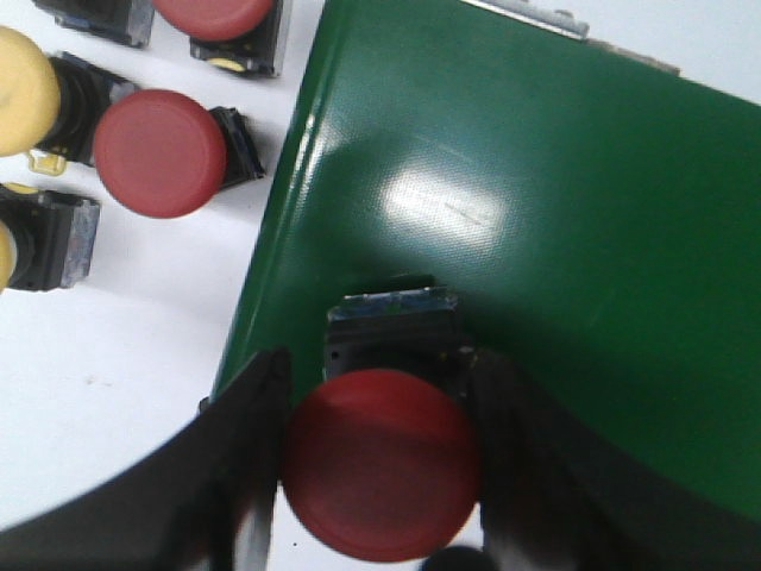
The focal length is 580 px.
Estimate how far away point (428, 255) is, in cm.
18.6
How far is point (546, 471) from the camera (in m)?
0.08
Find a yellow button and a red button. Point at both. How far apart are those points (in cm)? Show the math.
Yellow button: at (30, 95), depth ≈ 16.9 cm
Red button: at (159, 151), depth ≈ 17.1 cm
Difference across the image ≈ 3.9 cm
Depth difference = 17.1 - 16.9 = 0.2 cm
Total distance = sqrt(difference across the image^2 + depth difference^2) = sqrt(3.9^2 + 0.2^2) = 3.9 cm
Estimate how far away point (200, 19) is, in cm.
16.9
